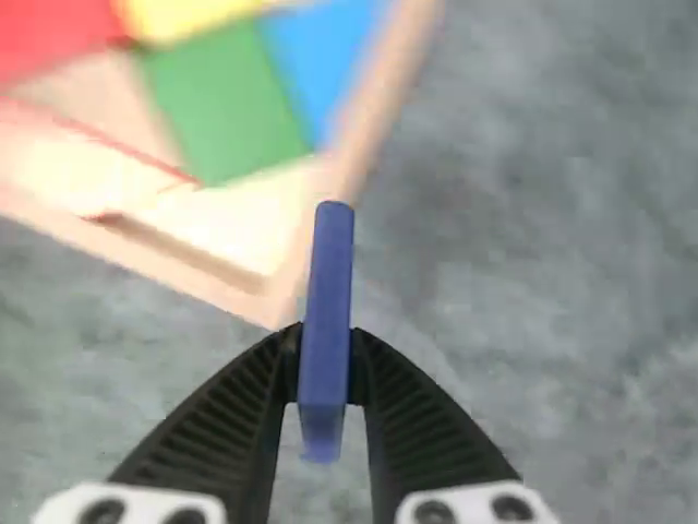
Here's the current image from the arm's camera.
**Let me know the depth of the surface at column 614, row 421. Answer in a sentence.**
The camera is 7.0 inches from the surface at column 614, row 421.

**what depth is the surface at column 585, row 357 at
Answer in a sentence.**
The depth is 6.6 inches.

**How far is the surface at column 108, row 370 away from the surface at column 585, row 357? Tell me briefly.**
About 6.4 inches apart.

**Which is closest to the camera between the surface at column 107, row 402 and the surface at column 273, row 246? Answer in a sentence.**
The surface at column 273, row 246 is nearer the lens.

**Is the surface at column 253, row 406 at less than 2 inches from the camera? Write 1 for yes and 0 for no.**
0

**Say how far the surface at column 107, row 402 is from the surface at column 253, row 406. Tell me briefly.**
Estimated: 4.2 inches.

